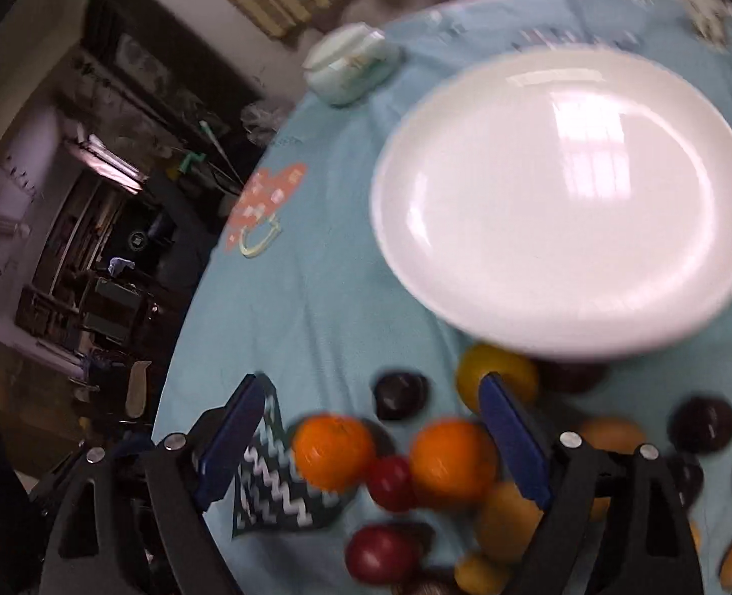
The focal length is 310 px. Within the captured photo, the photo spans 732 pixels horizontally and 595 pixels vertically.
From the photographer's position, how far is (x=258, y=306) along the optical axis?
28.4 centimetres

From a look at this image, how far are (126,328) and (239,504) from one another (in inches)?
113.12

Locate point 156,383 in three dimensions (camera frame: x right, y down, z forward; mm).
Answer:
(-1336, 549, 1592)

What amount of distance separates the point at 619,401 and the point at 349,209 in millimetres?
240

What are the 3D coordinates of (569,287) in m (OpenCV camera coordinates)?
(0.101, -0.005, 0.131)

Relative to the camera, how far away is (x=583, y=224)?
0.445 feet

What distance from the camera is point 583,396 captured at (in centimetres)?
11.2

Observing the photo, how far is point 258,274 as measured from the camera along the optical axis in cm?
30.5

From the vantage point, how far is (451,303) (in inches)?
5.48

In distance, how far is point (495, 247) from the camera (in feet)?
0.541

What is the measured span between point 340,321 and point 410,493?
126 mm

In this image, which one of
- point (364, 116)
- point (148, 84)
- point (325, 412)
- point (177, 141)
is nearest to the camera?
point (325, 412)

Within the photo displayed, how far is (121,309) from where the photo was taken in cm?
211.5

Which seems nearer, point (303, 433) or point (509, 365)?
point (509, 365)

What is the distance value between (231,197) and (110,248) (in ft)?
8.751

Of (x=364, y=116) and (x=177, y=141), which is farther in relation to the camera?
(x=177, y=141)

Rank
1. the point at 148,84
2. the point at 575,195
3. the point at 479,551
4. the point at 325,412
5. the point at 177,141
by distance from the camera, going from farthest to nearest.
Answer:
1. the point at 177,141
2. the point at 148,84
3. the point at 325,412
4. the point at 575,195
5. the point at 479,551

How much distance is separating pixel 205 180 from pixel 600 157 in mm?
2974

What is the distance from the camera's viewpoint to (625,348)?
8.2 cm

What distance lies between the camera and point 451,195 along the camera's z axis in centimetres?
19.8

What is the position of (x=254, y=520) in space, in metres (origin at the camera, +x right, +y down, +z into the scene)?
(-0.090, 0.178, 0.189)

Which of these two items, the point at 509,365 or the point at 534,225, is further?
the point at 534,225

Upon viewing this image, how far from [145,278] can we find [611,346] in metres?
3.440
